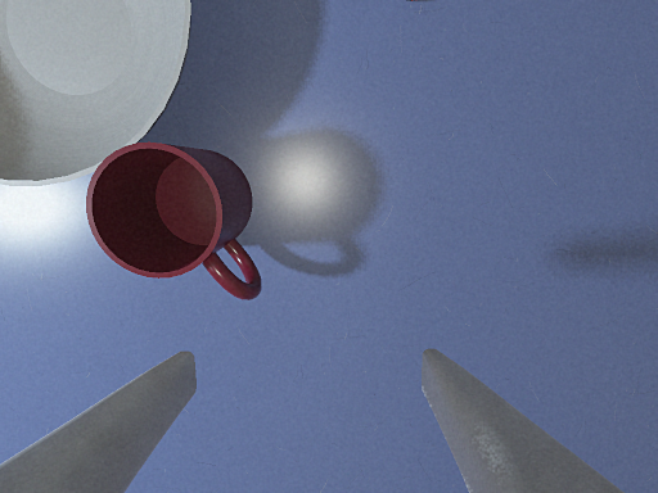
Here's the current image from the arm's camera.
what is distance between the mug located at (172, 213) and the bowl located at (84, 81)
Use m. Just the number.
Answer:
0.101
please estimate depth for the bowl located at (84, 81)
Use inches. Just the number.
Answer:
10.0
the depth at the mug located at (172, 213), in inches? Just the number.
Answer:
10.7
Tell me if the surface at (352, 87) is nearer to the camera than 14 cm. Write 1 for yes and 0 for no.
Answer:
0
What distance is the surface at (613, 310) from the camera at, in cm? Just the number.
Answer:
28.9
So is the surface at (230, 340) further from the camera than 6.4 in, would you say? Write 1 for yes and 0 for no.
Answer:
1
